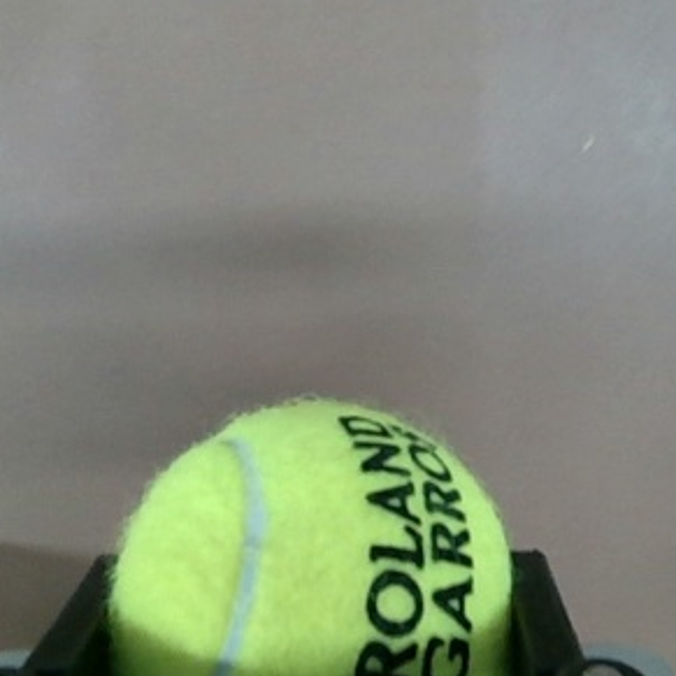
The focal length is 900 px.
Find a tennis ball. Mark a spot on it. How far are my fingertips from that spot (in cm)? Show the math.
Where the fingertips would meet: at (320, 588), depth ≈ 16.4 cm
Tennis ball: at (314, 581), depth ≈ 11.8 cm
Ahead = object depth - fingertip depth = 11.8 - 16.4 = -4.6 cm
Right of the fingertips ≈ 0.2 cm
Down from the fingertips ≈ -1.8 cm
Distance = sqrt(ahead^2 + right^2 + down^2) = sqrt((-4.6)^2 + 0.2^2 + (-1.8)^2) = 4.9 cm
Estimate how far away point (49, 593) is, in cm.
49.7
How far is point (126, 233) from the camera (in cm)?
47.2
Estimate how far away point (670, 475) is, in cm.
44.8
